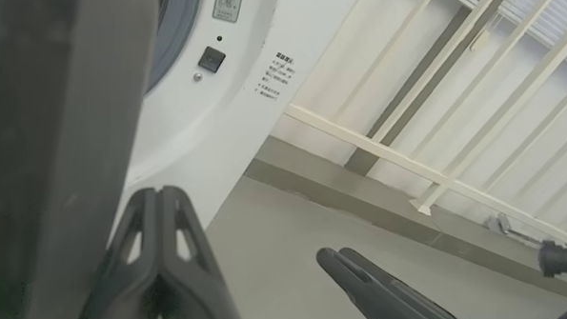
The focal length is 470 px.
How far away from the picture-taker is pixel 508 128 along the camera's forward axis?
1.67m

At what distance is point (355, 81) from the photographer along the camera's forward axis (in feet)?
5.00

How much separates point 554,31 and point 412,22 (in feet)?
1.31

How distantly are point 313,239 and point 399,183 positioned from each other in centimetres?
59.9

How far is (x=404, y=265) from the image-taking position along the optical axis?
1.47 meters

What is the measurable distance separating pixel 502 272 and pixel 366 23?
3.179 feet

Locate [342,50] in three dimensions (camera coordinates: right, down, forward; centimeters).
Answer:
(16.7, -31.9, 144.6)

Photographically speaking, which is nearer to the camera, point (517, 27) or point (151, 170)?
point (151, 170)

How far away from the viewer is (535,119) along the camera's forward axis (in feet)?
5.50

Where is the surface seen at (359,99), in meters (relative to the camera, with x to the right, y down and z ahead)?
(0.229, -0.188, 1.567)

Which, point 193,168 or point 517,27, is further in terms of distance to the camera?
point 517,27

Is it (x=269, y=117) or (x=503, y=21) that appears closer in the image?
(x=269, y=117)

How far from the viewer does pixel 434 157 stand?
167.6cm

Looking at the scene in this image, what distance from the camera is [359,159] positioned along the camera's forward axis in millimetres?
1734

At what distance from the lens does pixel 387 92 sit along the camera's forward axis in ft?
5.18

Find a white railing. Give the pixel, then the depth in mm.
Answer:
[501,31], 1482 mm

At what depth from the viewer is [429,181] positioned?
70.29 inches

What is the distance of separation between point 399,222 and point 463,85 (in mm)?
468
